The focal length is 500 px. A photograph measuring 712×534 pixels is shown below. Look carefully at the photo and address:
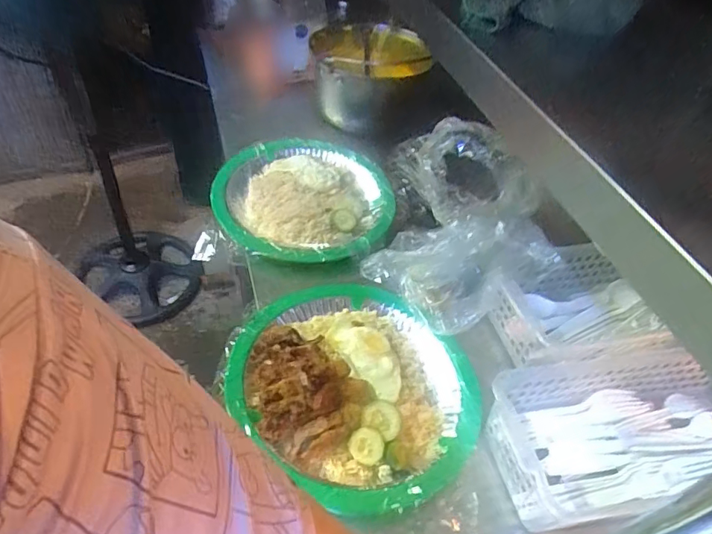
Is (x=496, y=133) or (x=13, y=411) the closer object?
(x=13, y=411)

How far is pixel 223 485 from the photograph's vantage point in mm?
188

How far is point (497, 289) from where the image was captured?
558 mm

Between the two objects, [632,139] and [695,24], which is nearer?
[695,24]

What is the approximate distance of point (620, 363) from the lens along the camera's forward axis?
1.679ft

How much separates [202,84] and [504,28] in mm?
1035

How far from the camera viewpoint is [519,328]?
57.0 cm

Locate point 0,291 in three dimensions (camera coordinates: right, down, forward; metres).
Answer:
(-0.104, 0.007, 0.137)

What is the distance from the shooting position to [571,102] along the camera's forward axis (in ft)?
2.012

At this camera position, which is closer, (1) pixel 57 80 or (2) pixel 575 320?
(2) pixel 575 320

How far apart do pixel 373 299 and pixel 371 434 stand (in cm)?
17.2

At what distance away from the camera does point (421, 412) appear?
51.3 cm

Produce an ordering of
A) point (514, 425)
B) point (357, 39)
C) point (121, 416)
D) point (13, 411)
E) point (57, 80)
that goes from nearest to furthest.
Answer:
point (13, 411)
point (121, 416)
point (514, 425)
point (357, 39)
point (57, 80)

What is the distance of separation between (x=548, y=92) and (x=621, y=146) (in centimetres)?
12.9

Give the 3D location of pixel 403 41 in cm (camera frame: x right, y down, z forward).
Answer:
(8.7, -42.3, 94.9)

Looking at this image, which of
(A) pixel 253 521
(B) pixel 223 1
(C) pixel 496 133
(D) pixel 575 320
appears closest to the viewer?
(A) pixel 253 521

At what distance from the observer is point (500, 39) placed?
52.0 cm

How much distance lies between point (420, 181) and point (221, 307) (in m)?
0.976

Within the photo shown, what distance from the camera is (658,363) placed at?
0.521 m

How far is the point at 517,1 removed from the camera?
0.491 metres

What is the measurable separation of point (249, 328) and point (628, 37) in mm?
516

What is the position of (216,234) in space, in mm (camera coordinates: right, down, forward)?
(-185, -43, 648)

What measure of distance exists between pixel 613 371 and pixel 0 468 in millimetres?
520
